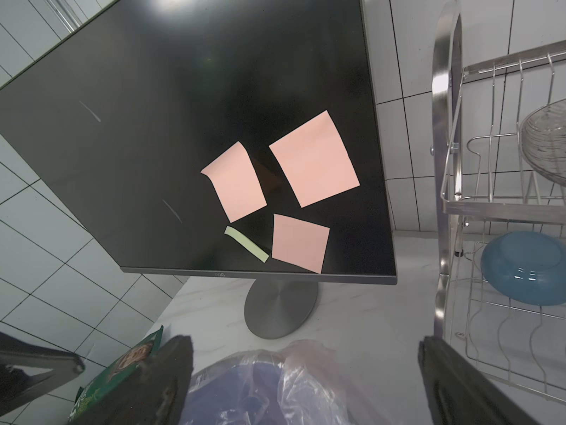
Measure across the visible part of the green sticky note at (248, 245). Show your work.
Actual span ≈ 7.8 cm
Endpoints: (226, 228), (267, 259)
Span in pixels = √((267 - 226)² + (259 - 228)²) = 51 px
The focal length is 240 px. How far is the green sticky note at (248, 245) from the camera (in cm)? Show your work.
Depth = focal length × actual span / span in pixels = 240 × 7.8 / 51 = 36.7 cm
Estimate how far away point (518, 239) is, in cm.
36.6
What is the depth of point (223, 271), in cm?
42.9
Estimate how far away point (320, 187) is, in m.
0.278
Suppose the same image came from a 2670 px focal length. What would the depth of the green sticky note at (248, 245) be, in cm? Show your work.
Depth = focal length × actual span / span in pixels = 2670 × 7.8 / 51 = 408.4 cm
